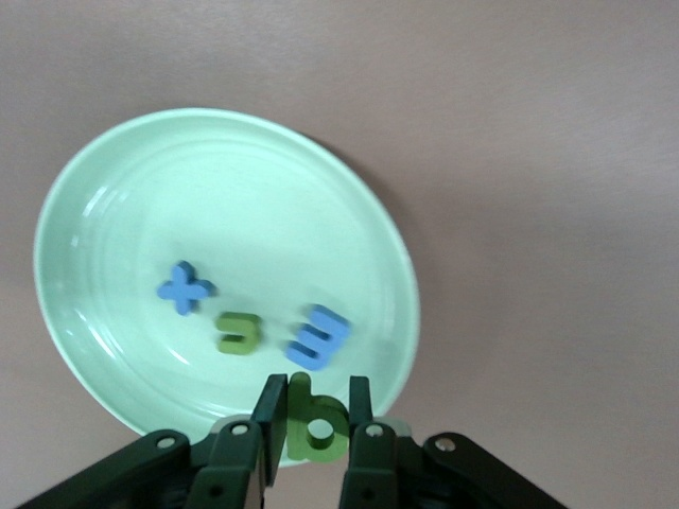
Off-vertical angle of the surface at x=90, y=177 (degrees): 31
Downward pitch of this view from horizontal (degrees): 70
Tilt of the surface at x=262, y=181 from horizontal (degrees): 2
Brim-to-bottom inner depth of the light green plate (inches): 1.0
